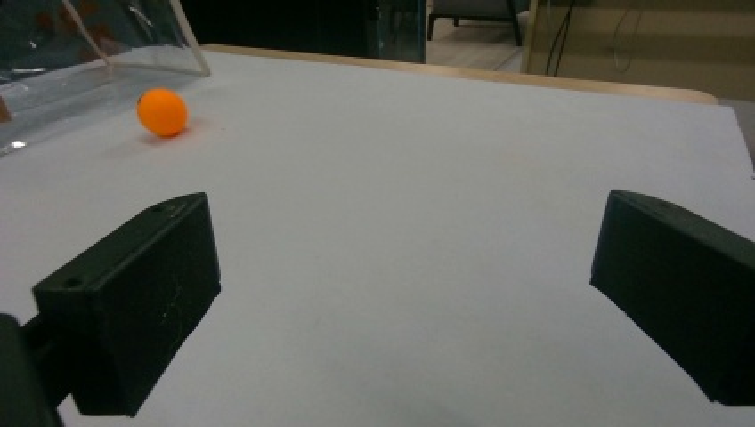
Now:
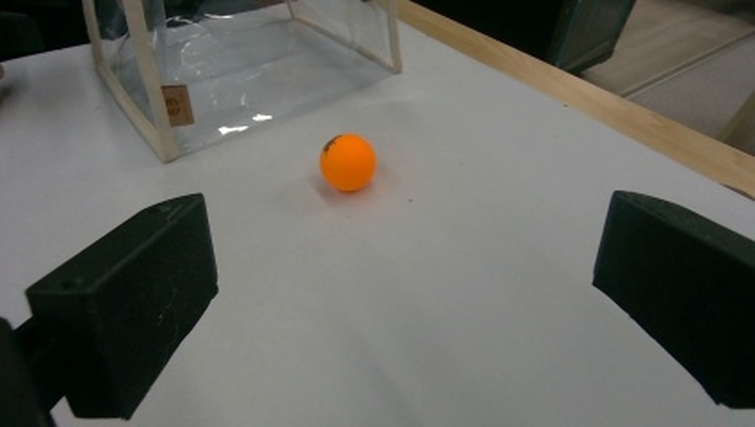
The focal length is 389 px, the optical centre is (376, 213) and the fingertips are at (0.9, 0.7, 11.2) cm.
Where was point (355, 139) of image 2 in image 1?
[164, 93]
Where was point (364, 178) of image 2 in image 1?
[179, 122]
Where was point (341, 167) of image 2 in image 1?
[154, 111]
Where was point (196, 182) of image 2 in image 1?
[24, 164]
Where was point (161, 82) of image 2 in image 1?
out of view
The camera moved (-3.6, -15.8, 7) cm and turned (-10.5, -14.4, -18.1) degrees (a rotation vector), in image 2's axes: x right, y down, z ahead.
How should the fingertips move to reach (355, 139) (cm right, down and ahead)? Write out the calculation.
Match in image 1: (164, 93)
Lens distortion: small
With the camera's turn undone = (164, 93) rotated by (10.5, 14.4, 18.1) degrees = (321, -22)
Shift in y = -22 - 139 = -161 px
Pixels from centre = -22 - 213 = -235 px
Depth = (focal length * move down - pixels from centre * move ahead) / shift = (389 * (-15.8) - (-235) * 7) / (-161) = (-6146.2 - (-1645)) / (-161) = -4501.2 / (-161) = 28.0 cm
Right of the camera = (x - centre x) * depth / focal length = (355 - 376) * 28.0 / 389 = -1.5 cm
Down from the camera = (y - centre y) * depth / focal length = (139 - 213) * 28.0 / 389 = -5.3 cm
Offset = (right, down, depth) - fingertips = (-1.5, -5.3, 28.0) - (0.9, 0.7, 11.2) = (-2.4, -6.0, 16.8) cm
Between the fingers? no
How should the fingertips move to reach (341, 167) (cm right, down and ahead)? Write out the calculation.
Match in image 1: (154, 111)
Lens distortion: small
With the camera's turn undone = (154, 111) rotated by (10.5, 14.4, 18.1) degrees = (308, -5)
Shift in y = -5 - 167 = -172 px
Pixels from centre = -5 - 213 = -218 px
Depth = (focal length * move down - pixels from centre * move ahead) / shift = (389 * (-15.8) - (-218) * 7) / (-172) = (-6146.2 - (-1526)) / (-172) = -4620.2 / (-172) = 26.9 cm
Right of the camera = (x - centre x) * depth / focal length = (341 - 376) * 26.9 / 389 = -2.4 cm
Down from the camera = (y - centre y) * depth / focal length = (167 - 213) * 26.9 / 389 = -3.2 cm
Offset = (right, down, depth) - fingertips = (-2.4, -3.2, 26.9) - (0.9, 0.7, 11.2) = (-3.3, -3.9, 15.7) cm
Between the fingers? no
